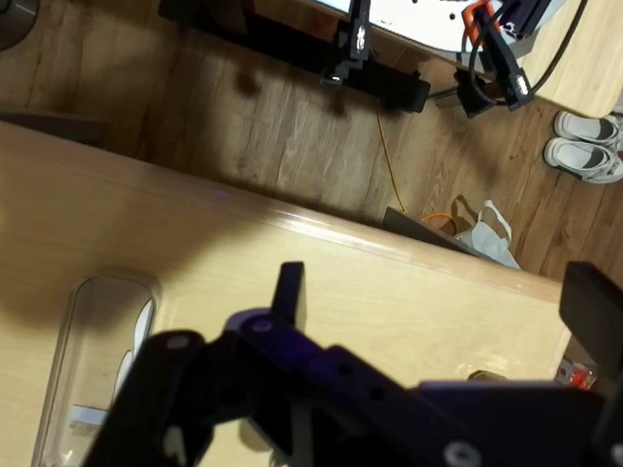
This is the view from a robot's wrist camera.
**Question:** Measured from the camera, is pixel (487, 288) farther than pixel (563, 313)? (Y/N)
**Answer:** Y

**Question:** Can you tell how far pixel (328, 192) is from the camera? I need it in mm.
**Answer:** About 1321 mm.

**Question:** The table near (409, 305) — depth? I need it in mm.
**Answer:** That's 564 mm.

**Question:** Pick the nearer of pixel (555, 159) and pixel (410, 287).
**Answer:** Pixel (410, 287), I think.

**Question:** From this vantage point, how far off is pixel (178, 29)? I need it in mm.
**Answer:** It's 1213 mm away.

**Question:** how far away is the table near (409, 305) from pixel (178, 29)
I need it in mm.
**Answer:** Straight line: 986 mm.

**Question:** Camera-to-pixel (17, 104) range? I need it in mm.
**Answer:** Maybe 1223 mm.

